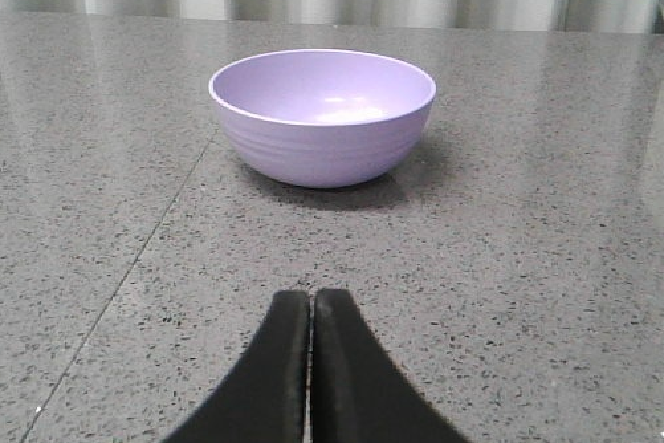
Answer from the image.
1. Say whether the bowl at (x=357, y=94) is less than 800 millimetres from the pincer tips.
Yes.
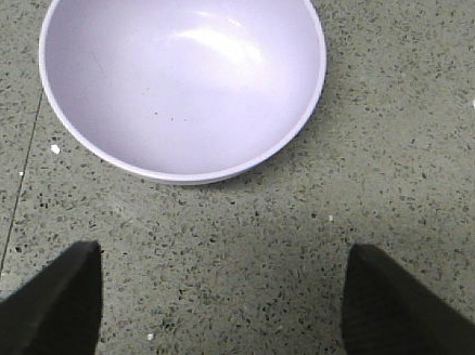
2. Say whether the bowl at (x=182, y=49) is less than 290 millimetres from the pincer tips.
Yes.
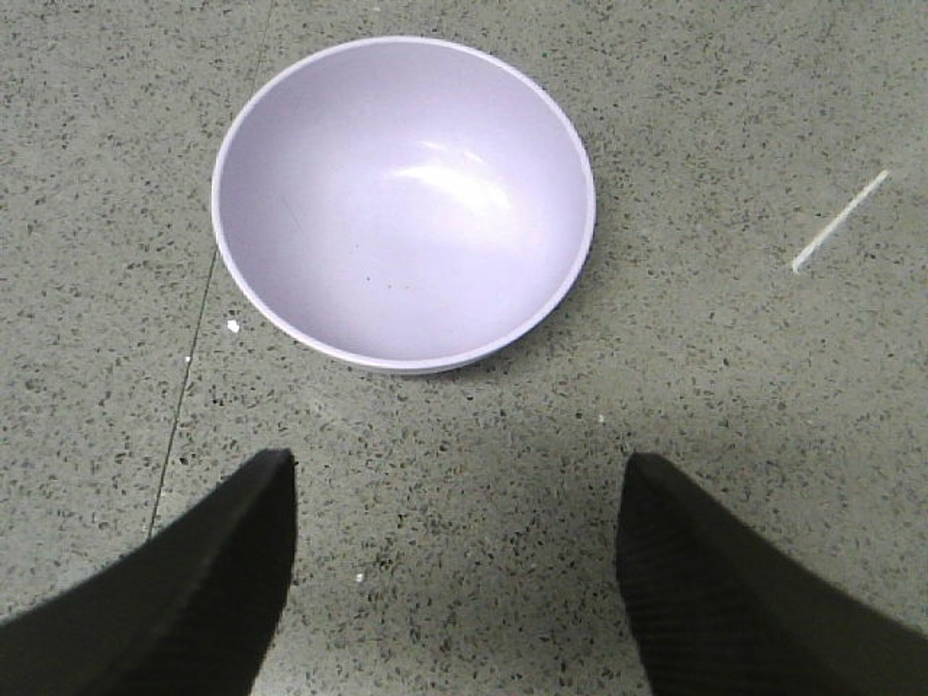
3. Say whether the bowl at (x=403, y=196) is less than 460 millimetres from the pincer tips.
Yes.
